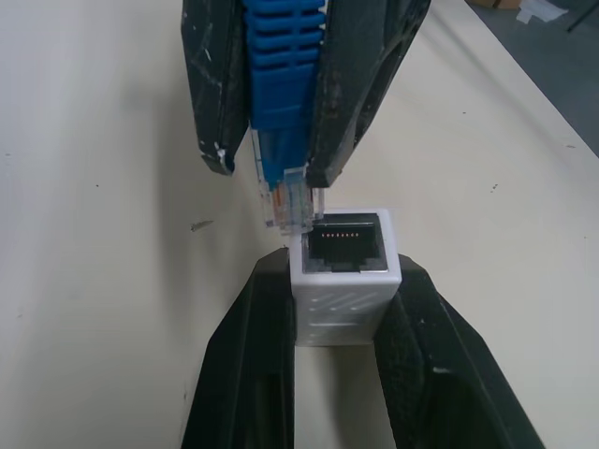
| lens-to-white coupler located at (345,272) distance (mm) | 70 |
| point (138,290) depth value (mm) | 100 |
| deeper of point (233,141) and point (4,287) | point (4,287) |
| camera-to-point (494,198) distance (mm) | 133 |
| depth to point (320,423) (mm) | 82 |
| measured depth of point (162,418) (mm) | 85 |
